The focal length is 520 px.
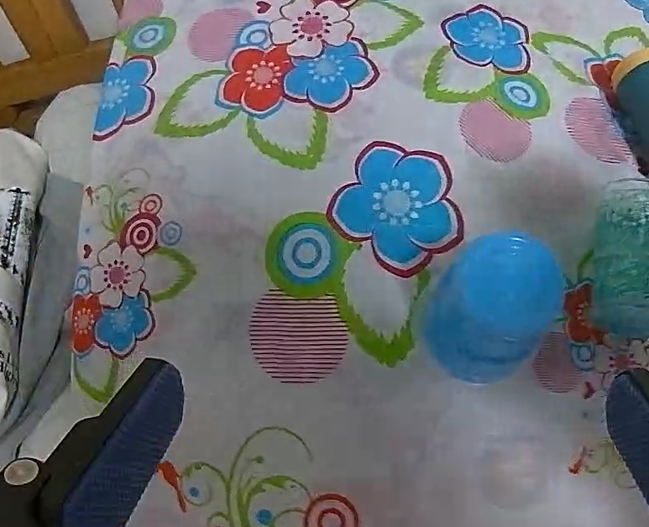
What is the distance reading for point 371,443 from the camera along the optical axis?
0.902ft

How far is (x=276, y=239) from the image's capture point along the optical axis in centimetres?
32.4

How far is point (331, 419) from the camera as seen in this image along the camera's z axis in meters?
0.28

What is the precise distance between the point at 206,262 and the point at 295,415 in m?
0.11

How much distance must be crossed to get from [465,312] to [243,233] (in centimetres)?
16.0

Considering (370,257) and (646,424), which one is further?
(370,257)

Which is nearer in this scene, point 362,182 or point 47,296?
point 362,182

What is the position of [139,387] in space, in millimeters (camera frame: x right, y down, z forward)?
(-39, 26, 102)

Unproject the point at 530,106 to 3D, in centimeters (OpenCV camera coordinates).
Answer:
(15.4, -11.8, 35.3)

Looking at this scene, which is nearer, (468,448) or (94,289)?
(468,448)

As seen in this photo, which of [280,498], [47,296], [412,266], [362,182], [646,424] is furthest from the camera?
[47,296]

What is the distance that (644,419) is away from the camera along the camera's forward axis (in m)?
0.09

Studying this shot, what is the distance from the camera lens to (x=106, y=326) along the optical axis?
0.31 meters

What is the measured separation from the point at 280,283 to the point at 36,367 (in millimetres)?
286

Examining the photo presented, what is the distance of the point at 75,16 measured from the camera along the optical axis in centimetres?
60.6

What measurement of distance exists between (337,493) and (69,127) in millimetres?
526

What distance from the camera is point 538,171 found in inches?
13.13

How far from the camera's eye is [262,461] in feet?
0.90

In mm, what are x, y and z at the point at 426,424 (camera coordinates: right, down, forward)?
(55, 91, 277)

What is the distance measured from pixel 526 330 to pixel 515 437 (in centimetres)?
9.1

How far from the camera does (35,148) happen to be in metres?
0.56

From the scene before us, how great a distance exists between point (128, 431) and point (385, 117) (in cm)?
30.9

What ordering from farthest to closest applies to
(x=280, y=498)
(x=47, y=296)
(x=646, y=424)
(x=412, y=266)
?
(x=47, y=296), (x=412, y=266), (x=280, y=498), (x=646, y=424)
